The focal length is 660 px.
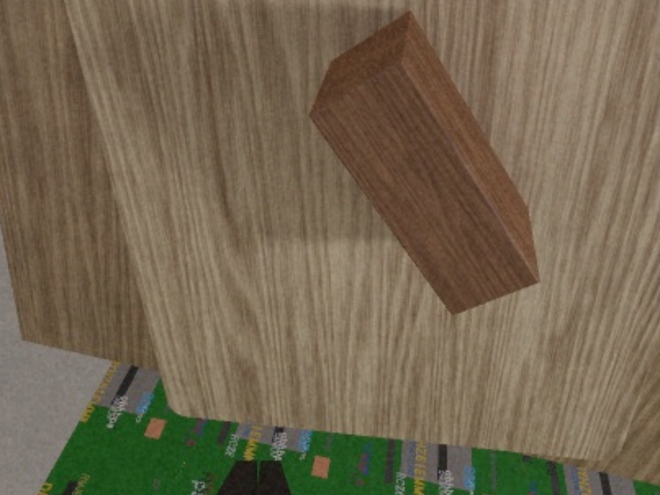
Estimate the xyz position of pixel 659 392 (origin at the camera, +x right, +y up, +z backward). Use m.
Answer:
(0.248, -0.109, -0.507)

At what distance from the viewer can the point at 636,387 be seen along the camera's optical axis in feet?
1.663

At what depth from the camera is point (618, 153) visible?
403 millimetres

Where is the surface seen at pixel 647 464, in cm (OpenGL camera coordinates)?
(26.2, -17.9, -55.4)

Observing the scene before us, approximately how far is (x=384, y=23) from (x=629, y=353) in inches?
11.70

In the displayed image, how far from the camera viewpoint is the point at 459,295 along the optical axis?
0.381 metres

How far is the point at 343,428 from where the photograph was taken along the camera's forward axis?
0.585 metres

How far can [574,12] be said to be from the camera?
36.1cm

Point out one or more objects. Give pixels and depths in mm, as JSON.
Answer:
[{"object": "block", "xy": [426, 166], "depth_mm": 337}]

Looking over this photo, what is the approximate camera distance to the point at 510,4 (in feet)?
1.191

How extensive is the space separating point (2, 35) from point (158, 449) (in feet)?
1.741

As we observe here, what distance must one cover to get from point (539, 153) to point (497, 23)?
8.4 cm

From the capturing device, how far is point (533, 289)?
46.9cm

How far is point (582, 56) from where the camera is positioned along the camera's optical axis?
0.374 metres

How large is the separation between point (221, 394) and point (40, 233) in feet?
0.674
